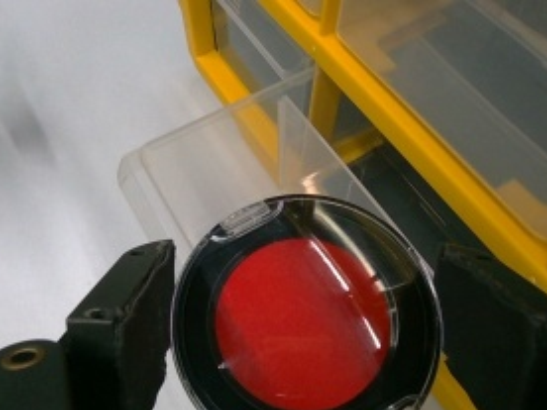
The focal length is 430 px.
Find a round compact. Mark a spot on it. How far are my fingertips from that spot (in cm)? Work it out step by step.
Where the fingertips would meet: at (295, 262), depth ≈ 11.2 cm
Round compact: at (306, 337), depth ≈ 8.2 cm
Ahead = object depth − fingertip depth = 8.2 − 11.2 = -3.0 cm
Right of the fingertips ≈ 0.0 cm
Down from the fingertips ≈ 1.3 cm
Total distance = √(ahead² + right² + down²) = √((-3.0)² + 0.0² + 1.3²) = 3.3 cm
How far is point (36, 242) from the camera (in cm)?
26.8
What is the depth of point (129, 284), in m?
0.07
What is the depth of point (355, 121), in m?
0.25
